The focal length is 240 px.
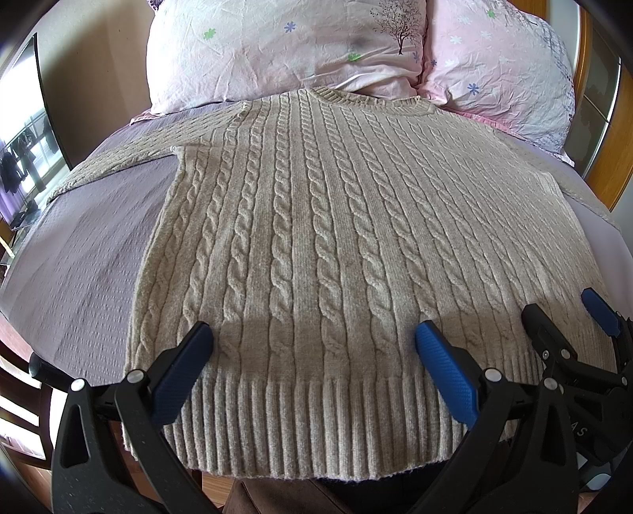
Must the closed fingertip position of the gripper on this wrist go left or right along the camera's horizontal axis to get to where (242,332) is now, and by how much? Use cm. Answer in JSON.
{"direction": "left", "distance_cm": 3.5}

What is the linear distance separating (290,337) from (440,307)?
7.9 centimetres

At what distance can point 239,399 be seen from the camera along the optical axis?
0.297ft

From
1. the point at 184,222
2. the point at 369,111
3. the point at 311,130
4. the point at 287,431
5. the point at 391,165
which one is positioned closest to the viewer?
the point at 287,431

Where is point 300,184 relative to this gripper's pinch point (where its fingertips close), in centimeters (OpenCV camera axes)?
(-1.2, -9.1, 4.7)

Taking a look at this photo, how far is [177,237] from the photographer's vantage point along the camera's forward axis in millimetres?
140

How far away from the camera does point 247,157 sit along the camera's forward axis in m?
0.20

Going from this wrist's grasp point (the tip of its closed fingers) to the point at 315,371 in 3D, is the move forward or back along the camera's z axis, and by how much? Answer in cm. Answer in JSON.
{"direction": "back", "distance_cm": 3.2}

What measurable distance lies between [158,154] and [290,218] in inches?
8.24

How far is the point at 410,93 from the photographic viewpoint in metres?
0.33

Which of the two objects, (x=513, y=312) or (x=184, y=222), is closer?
(x=513, y=312)

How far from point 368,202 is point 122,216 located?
0.700 feet

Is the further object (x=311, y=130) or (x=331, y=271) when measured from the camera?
(x=311, y=130)

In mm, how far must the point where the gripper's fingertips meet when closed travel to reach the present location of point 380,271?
45

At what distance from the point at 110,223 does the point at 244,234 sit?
14.8cm

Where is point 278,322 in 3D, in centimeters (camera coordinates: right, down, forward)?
(-1.8, 3.0, 11.3)

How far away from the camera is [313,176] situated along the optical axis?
0.603ft

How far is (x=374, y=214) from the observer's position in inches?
6.27

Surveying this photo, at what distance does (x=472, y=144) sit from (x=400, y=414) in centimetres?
33.7

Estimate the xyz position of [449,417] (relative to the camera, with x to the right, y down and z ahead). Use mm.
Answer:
(61, 73, 82)

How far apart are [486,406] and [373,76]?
1.424 feet

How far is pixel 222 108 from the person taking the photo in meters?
0.31

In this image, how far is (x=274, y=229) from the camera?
0.488 ft

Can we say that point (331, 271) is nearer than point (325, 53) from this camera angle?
Yes

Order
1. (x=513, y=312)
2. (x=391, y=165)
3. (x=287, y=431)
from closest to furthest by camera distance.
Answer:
(x=287, y=431), (x=513, y=312), (x=391, y=165)

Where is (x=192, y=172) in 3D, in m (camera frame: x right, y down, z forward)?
(-0.108, -0.076, 0.184)

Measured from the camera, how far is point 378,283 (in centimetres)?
12.6
